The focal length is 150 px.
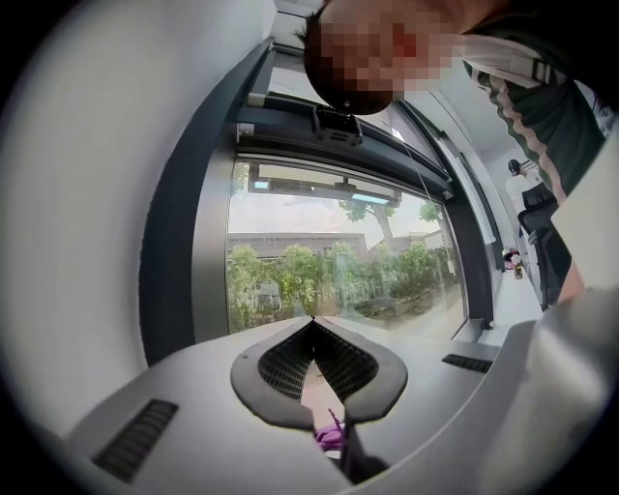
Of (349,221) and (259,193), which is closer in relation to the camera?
(259,193)

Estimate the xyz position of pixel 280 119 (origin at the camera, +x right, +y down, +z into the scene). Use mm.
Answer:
(-54, -234, 215)

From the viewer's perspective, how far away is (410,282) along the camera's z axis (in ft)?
1.211

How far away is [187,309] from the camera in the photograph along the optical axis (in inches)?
2.99

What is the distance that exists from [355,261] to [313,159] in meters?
0.246

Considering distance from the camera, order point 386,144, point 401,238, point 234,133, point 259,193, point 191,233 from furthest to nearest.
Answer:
point 401,238 > point 386,144 > point 259,193 > point 234,133 > point 191,233

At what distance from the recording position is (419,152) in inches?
14.92

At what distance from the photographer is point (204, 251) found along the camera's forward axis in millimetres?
111

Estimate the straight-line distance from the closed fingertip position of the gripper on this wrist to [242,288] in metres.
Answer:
0.164

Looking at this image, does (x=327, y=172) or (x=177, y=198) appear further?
(x=327, y=172)

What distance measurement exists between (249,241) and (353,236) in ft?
0.728

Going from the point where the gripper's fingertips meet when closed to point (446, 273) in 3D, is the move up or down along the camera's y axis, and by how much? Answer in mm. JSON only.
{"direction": "down", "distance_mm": 52}

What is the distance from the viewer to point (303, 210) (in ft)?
0.957

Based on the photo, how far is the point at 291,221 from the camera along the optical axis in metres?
0.278

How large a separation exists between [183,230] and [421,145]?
0.977m

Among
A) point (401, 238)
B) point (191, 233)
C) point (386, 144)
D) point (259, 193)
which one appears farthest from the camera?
point (401, 238)

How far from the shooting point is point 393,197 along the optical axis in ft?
1.359

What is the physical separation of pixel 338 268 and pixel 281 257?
0.391ft

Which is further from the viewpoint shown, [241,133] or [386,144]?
[386,144]

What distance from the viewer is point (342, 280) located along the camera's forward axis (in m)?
0.295

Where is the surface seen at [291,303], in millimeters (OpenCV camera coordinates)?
(-34, 101, 249)

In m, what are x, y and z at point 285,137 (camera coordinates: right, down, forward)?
(-0.050, -0.222, 0.254)

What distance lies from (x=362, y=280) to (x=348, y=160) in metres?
0.288

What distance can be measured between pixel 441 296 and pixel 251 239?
0.644 m

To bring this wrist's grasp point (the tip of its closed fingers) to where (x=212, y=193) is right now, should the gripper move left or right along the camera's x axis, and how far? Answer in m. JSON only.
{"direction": "left", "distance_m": 0.106}

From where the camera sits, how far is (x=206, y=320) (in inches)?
3.96

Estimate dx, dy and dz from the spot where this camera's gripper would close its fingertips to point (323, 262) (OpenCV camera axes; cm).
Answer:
(1.7, -2.2, 17.5)
